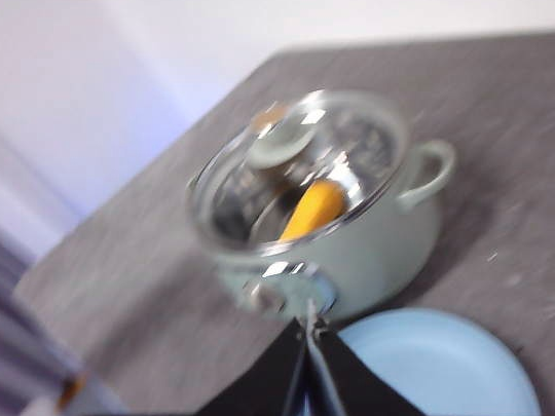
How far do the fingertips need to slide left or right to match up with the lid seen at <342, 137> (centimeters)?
right by 4cm
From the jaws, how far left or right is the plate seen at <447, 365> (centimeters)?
right by 12cm
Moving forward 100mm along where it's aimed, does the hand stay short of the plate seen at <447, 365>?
yes
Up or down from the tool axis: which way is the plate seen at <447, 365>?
down
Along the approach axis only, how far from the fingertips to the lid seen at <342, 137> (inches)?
16in
